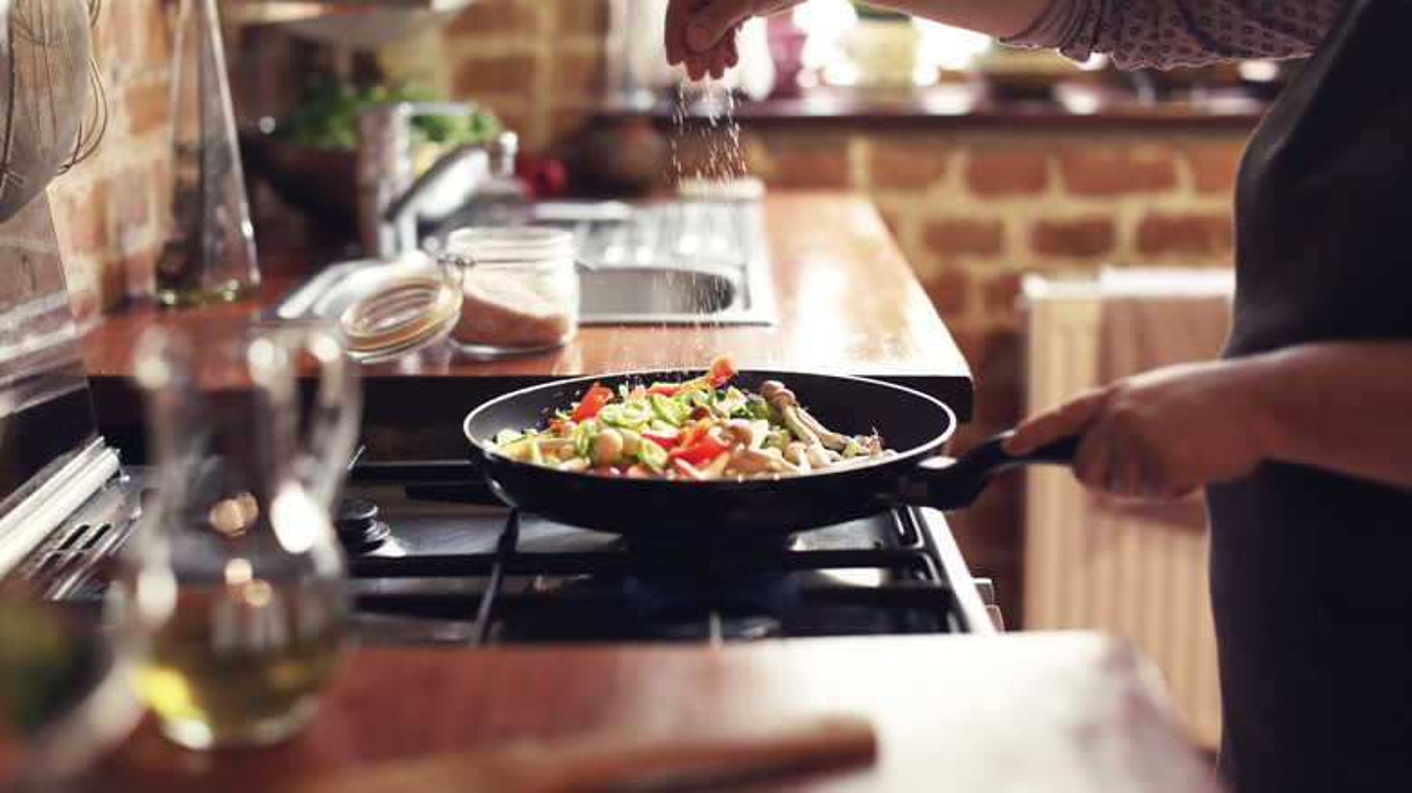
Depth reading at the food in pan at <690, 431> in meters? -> 1.28
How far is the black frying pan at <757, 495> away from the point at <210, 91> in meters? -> 0.74
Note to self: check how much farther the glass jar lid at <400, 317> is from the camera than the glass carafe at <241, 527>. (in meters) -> 0.58
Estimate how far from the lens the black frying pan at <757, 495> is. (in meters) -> 1.18
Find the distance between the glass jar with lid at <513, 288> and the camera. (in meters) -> 1.59
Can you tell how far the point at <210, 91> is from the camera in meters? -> 1.72
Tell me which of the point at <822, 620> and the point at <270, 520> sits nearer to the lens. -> point at <270, 520>
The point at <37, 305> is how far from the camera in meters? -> 1.33
